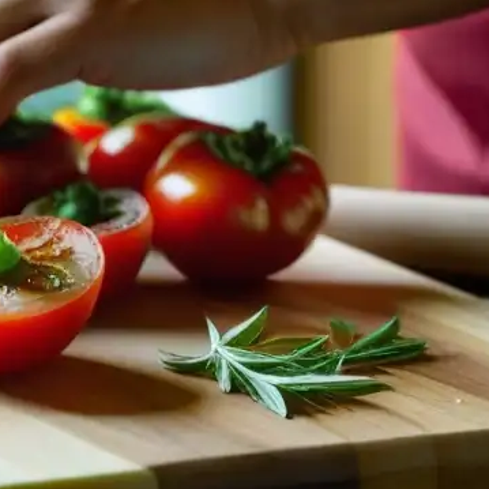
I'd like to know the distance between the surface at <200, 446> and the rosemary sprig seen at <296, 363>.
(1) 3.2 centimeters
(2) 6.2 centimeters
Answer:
2
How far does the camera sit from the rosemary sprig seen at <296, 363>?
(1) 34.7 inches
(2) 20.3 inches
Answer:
1
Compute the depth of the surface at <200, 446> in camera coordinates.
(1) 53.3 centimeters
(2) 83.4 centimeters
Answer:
2
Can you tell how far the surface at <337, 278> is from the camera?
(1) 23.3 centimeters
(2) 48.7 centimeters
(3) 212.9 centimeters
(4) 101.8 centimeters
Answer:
4
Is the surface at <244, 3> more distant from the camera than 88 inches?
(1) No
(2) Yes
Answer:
1
